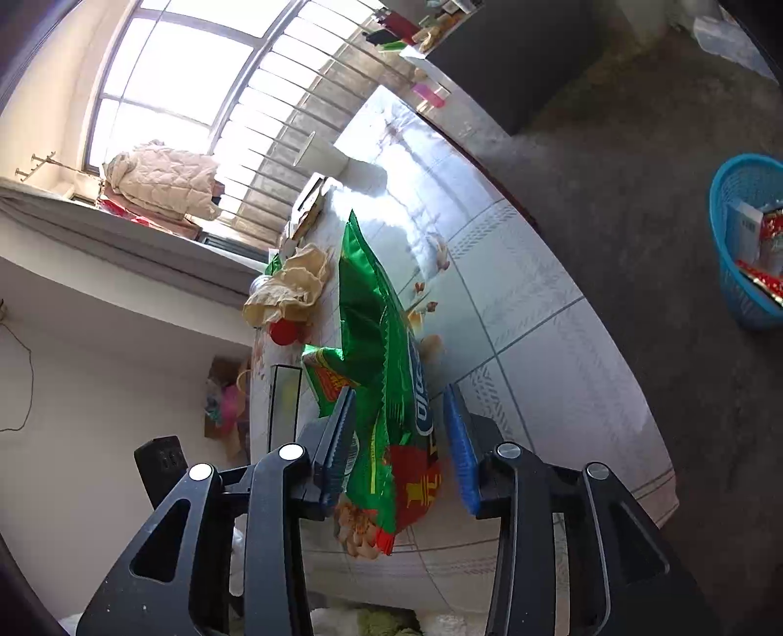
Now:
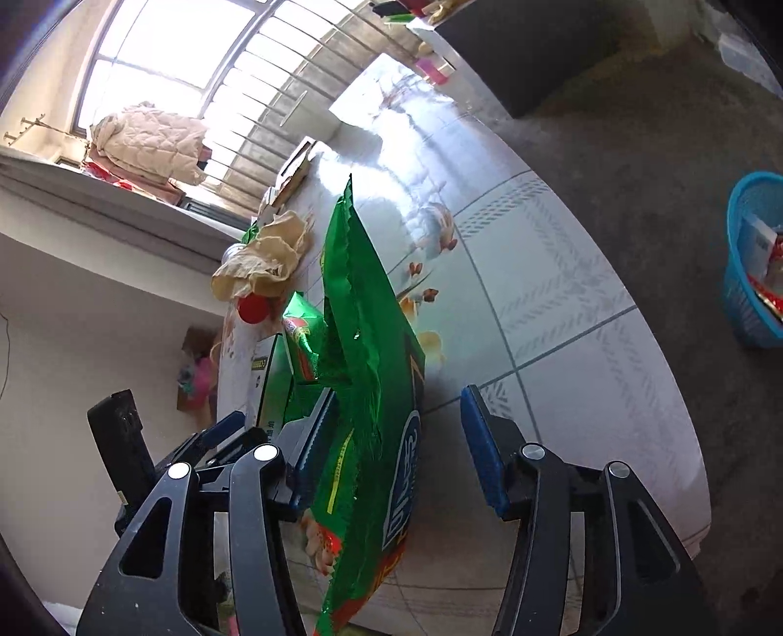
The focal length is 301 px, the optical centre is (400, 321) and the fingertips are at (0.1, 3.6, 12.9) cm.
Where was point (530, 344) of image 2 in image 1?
[504, 334]
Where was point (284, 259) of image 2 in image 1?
[308, 287]
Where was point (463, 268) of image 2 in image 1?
[455, 283]
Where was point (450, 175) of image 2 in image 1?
[445, 205]
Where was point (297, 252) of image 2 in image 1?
[321, 280]
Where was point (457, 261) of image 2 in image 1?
[450, 278]
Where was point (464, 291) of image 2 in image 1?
[456, 300]
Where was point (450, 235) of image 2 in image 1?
[444, 258]
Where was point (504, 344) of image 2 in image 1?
[486, 336]
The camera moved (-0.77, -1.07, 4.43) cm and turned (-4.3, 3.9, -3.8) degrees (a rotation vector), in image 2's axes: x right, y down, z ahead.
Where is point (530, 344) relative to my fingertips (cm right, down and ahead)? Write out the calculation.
Same point in image 1: (504, 334)
Lens distortion: small
With the camera's turn undone = (504, 334) rotated by (4.3, -3.9, 3.8) degrees = (481, 317)
Shift in x = 481 − 530 = -49 px
Pixels from centre = 481 − 400 = 81 px
Depth = (focal length × move right − pixels from centre × move ahead) ÷ shift = (301 × (-0.77) − 81 × 4.43) ÷ (-49) = (-231.77 − 358.83) ÷ (-49) = -590.6 ÷ (-49) = 12.1 cm
Right of the camera ≈ 5.6 cm
Down from the camera ≈ 1.0 cm
From the fingertips = (right, down, depth) − fingertips = (5.6, 1.0, 12.1) − (0.1, 3.6, 12.9) = (5.5, -2.6, -0.8) cm
Between the fingers? no
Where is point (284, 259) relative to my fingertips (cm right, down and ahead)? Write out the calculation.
Same point in image 1: (308, 287)
Lens distortion: small
With the camera's turn undone = (308, 287) rotated by (4.3, -3.9, 3.8) degrees = (287, 256)
Shift in x = 287 − 284 = 3 px, too small to triangulate
Depth ≈ 32.5 cm
Right of the camera ≈ -13.5 cm
Down from the camera ≈ -7.3 cm
From the fingertips = (right, down, depth) − fingertips = (-13.5, -7.3, 32.5) − (0.1, 3.6, 12.9) = (-13.6, -10.9, 19.6) cm
Between the fingers? no
